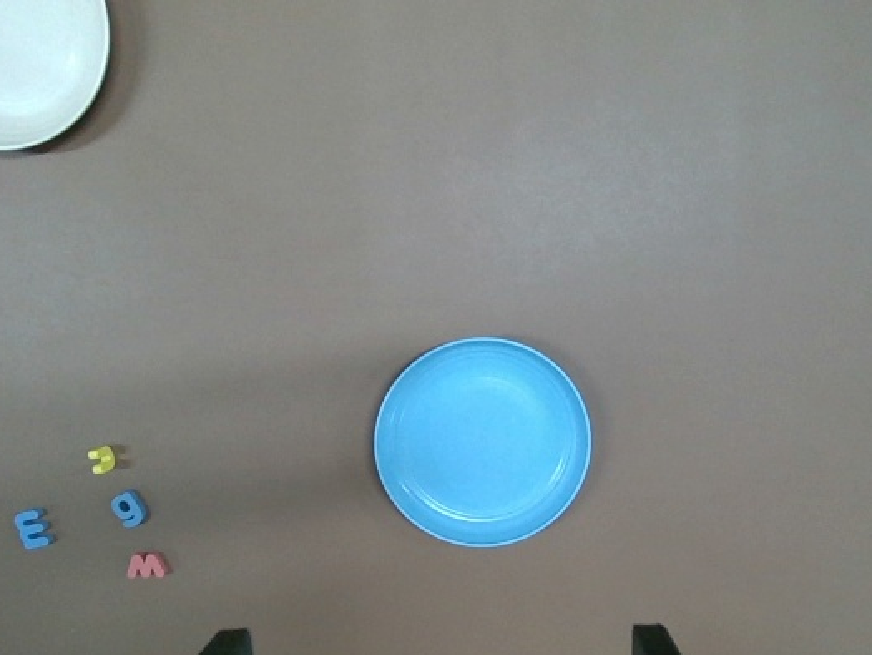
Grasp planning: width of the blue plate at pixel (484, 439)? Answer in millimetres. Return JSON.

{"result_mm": 199}

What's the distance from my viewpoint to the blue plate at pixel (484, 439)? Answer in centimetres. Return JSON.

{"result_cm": 60.6}

